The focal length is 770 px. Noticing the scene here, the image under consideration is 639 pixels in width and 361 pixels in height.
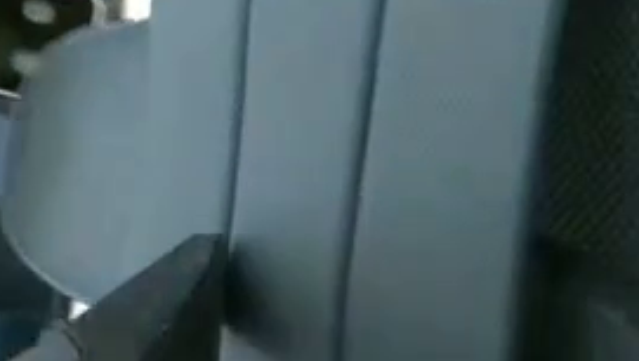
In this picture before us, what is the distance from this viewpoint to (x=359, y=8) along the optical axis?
0.091 meters

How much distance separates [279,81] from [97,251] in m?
0.106

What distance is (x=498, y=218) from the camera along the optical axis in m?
0.084

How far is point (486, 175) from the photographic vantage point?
0.276 ft

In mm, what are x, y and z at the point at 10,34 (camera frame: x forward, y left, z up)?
(241, 101, 48)

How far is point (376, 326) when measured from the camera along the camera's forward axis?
3.67 inches

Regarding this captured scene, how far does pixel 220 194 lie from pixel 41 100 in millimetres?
120

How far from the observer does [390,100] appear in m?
0.090

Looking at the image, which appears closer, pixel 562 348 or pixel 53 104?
pixel 562 348

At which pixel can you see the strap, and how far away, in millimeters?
[477, 154], 85 millimeters

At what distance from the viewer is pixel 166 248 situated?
11.0 cm

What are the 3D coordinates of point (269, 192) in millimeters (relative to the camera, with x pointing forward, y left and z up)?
(100, 7, -1)

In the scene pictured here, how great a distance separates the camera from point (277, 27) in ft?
0.323

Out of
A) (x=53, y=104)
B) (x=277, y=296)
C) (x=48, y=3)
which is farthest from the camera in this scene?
(x=48, y=3)

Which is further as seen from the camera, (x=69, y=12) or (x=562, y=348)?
(x=69, y=12)

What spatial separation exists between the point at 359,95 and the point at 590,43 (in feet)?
0.091

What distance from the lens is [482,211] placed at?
85 mm
